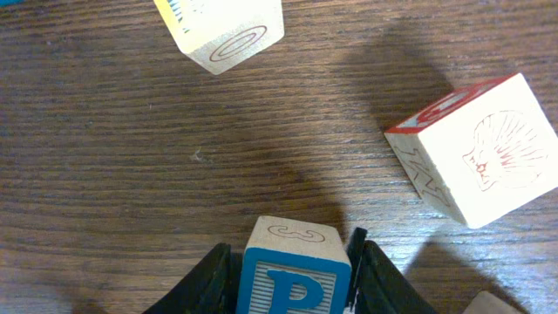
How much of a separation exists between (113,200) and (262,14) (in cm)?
9.2

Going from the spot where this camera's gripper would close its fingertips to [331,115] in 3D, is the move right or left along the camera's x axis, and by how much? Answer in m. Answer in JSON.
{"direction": "right", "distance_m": 0.021}

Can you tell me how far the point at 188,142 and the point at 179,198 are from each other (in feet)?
0.075

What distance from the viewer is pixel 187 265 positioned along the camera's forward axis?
11.5 cm

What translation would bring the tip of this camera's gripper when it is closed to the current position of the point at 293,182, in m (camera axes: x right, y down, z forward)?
(0.007, -0.025, 0.014)

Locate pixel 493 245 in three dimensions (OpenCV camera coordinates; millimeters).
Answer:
(83, 34, 106)

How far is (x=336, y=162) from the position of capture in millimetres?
108

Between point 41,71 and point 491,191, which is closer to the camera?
point 491,191

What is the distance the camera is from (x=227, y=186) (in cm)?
11.1

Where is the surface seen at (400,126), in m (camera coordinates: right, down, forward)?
(0.042, -0.010, 0.096)

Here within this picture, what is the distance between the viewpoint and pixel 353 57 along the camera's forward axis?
4.10 inches

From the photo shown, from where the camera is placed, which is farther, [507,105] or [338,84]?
[338,84]

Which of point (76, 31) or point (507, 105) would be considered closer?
point (507, 105)

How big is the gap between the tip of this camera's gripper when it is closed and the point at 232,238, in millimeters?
25

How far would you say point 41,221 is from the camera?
117 millimetres

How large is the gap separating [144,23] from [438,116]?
4.26 inches

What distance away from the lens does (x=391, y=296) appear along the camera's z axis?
6.0 centimetres

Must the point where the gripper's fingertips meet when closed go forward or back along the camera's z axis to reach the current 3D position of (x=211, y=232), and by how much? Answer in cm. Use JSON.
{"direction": "forward", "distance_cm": 1.8}

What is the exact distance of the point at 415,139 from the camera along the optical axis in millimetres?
78

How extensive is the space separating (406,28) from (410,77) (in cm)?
1.8

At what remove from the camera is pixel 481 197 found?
74 mm

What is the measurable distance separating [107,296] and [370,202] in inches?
4.54

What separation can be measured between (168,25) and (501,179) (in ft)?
0.321

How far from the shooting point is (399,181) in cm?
10.7

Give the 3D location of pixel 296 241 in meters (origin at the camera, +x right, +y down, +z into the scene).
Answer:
(0.006, 0.025, 0.083)
